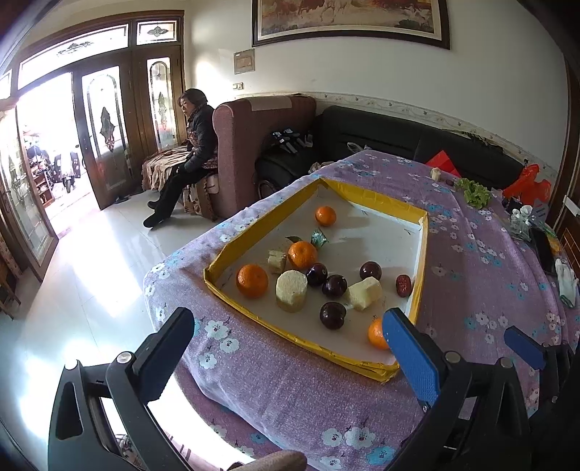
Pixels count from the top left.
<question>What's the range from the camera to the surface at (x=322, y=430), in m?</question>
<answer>0.135 m or so.</answer>
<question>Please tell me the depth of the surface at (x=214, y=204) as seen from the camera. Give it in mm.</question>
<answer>The depth is 1683 mm.</answer>
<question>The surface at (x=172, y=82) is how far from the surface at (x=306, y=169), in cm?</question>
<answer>Best guess: 258.8 cm.</answer>
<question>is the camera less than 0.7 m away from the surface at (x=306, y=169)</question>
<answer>No.</answer>
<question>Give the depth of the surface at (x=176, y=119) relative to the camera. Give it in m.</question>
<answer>The surface at (x=176, y=119) sits about 2.520 m away.</answer>
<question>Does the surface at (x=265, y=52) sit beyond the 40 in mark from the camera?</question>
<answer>Yes.</answer>
